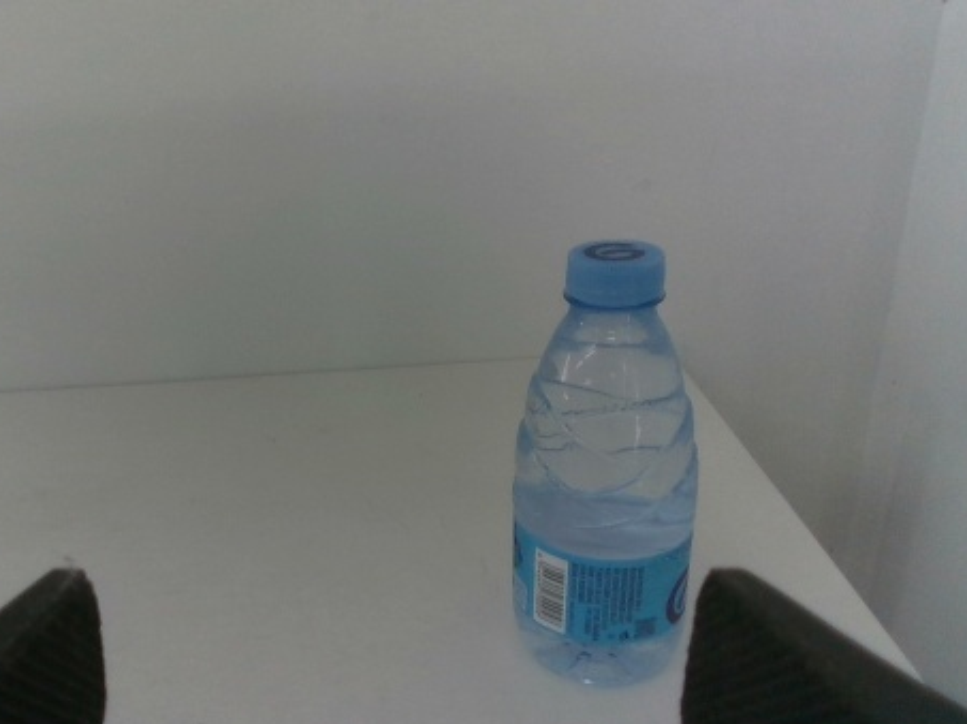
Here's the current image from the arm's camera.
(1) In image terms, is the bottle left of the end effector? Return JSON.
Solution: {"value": false}
